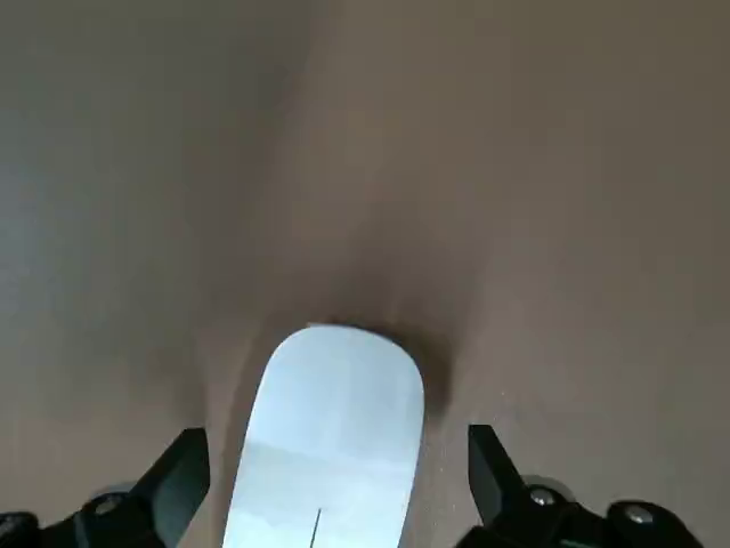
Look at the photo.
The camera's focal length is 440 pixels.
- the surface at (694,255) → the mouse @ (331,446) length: 15.6 cm
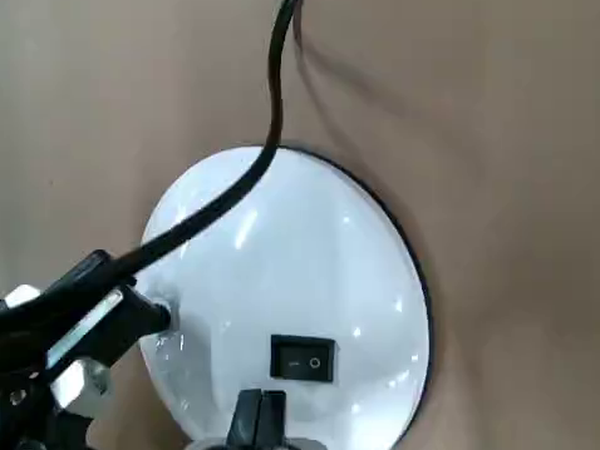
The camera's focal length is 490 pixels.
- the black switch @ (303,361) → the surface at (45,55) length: 22.4 cm
